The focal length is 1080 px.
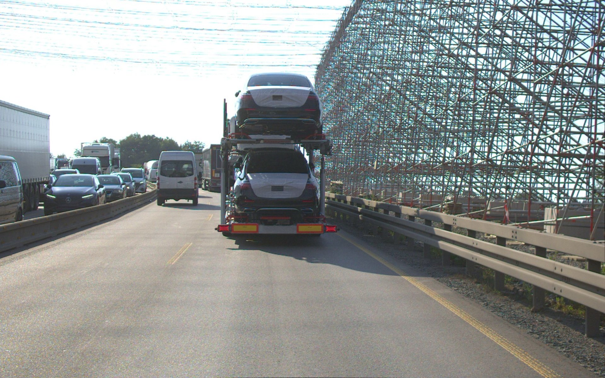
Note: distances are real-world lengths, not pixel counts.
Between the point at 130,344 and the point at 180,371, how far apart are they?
1.28 m

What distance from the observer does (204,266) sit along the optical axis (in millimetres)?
17714

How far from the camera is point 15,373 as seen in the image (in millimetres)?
8188

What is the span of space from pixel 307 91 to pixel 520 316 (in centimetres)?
1131

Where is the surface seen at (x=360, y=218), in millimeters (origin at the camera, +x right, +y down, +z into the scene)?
(1915, 1055, 34157)

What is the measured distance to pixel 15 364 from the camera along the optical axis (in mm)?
8564

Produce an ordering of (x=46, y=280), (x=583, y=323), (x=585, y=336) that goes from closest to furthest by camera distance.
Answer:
(x=585, y=336) → (x=583, y=323) → (x=46, y=280)

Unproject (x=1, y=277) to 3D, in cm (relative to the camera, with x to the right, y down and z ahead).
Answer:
(-432, 133, 1559)

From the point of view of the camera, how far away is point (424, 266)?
18.2 m

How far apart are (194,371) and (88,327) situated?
2.76 metres

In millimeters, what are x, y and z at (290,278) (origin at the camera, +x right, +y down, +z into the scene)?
(-153, 1369, 15922)

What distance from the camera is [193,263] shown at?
60.3 feet

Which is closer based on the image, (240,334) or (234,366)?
(234,366)

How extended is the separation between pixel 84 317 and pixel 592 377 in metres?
5.54

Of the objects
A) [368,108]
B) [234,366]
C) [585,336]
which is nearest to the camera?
[234,366]

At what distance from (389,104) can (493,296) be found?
4990cm

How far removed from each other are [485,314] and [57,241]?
14411mm

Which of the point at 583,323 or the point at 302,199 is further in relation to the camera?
the point at 302,199

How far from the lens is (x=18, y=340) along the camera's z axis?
32.1ft

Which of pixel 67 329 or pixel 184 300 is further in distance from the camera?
pixel 184 300

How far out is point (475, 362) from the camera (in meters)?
8.91

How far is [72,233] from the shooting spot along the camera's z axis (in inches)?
1057

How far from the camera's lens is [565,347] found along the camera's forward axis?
9.64 m
